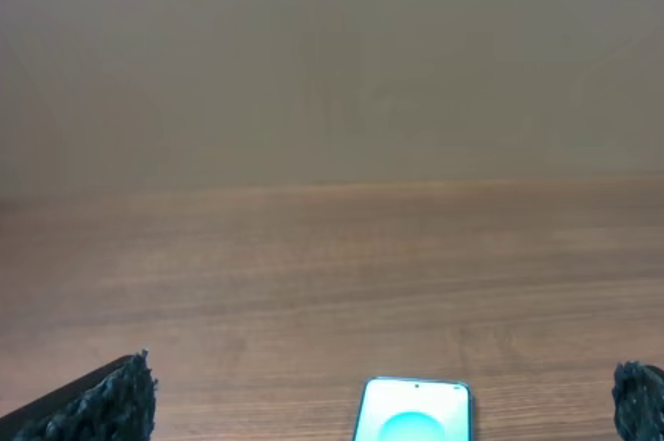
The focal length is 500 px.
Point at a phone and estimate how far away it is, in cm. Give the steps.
Location: (414, 426)
Edge pixels: (355, 431), (471, 431)
Apparent span = 471 − 355 = 116 px
True span ≈ 7.0 cm
Depth = focal length × true span ÷ apparent span = 500 × 7.0 ÷ 116 = 30.2 cm
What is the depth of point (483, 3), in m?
0.541
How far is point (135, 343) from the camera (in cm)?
37.1
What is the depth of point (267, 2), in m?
0.523
